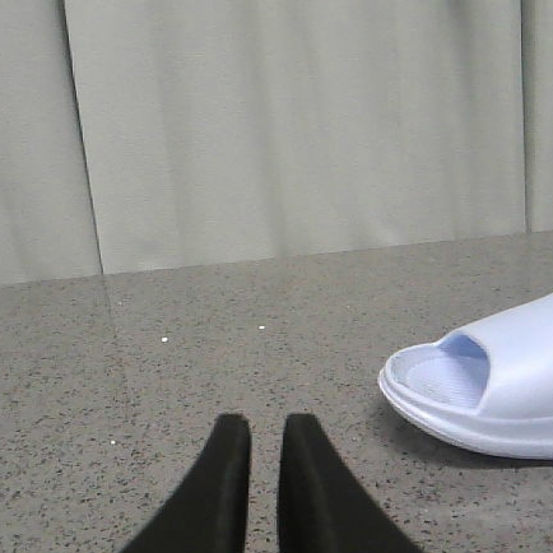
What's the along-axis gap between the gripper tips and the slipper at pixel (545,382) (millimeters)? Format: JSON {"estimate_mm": 144}
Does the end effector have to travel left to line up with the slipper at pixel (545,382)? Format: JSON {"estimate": false}
